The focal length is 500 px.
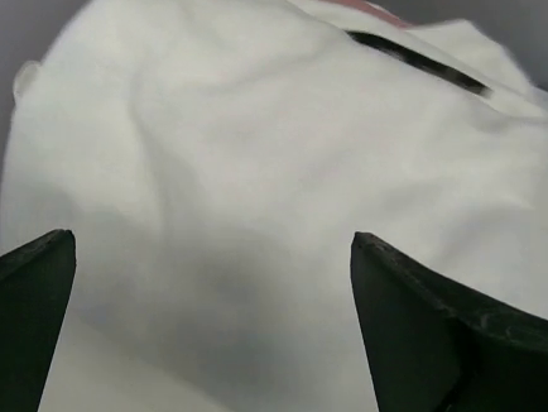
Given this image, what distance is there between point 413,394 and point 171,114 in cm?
22.3

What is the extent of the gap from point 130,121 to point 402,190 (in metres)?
0.160

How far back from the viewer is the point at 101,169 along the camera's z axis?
0.917ft

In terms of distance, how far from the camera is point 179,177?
0.920 feet

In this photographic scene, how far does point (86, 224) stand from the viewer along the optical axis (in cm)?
27.8

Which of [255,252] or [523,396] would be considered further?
[255,252]

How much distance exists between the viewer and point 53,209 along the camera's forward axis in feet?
0.919

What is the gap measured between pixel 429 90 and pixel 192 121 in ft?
0.445

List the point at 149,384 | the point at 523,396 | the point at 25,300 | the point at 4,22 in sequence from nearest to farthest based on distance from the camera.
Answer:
the point at 523,396 → the point at 25,300 → the point at 4,22 → the point at 149,384

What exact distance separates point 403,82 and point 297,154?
0.072 metres

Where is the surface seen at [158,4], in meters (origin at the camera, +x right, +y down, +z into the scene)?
(-0.070, -0.123, 0.293)

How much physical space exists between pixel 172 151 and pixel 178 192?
0.025m

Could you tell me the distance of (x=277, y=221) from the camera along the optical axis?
10.99 inches

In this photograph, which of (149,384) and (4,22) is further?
(149,384)

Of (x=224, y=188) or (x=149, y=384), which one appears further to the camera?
(x=149, y=384)

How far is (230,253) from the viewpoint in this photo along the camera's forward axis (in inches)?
10.81

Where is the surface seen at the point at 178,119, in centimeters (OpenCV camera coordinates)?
(-5.6, -5.1, 28.5)

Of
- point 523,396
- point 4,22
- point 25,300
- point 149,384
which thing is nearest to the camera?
point 523,396

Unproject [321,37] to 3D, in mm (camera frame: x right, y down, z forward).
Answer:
(28, -101, 297)

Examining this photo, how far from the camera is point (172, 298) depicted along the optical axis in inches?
10.75

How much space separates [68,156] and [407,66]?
20.1 cm

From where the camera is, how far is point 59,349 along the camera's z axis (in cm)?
36.1

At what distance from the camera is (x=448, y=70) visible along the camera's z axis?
298 mm
